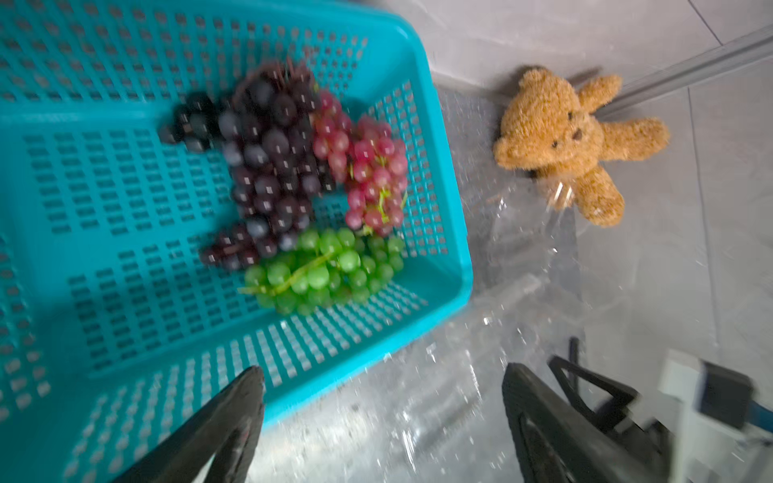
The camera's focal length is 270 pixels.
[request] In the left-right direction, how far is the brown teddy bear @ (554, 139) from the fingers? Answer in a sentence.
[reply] The sideways correction needed to align the end effector with the brown teddy bear @ (554, 139) is 25.8 cm to the right.
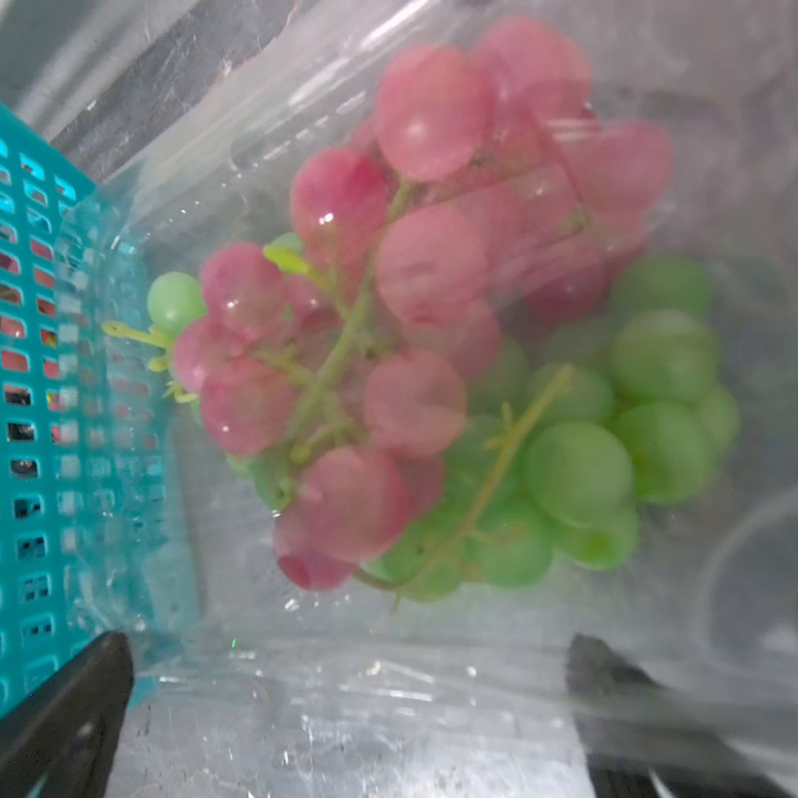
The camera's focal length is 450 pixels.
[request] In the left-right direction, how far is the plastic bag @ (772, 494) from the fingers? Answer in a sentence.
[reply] The sideways correction needed to align the end effector with the plastic bag @ (772, 494) is 9.8 cm to the right.
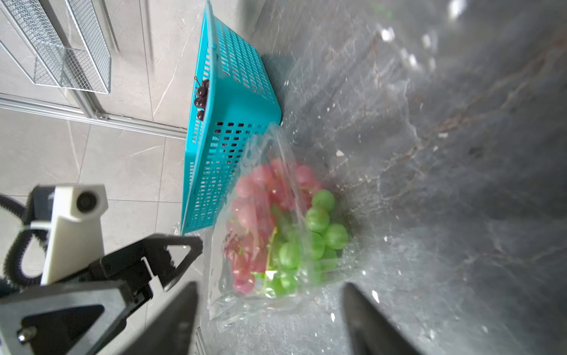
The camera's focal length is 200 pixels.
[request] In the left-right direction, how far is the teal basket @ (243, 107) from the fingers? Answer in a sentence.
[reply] The sideways correction needed to align the end effector with the teal basket @ (243, 107) is 3.7 cm to the left.
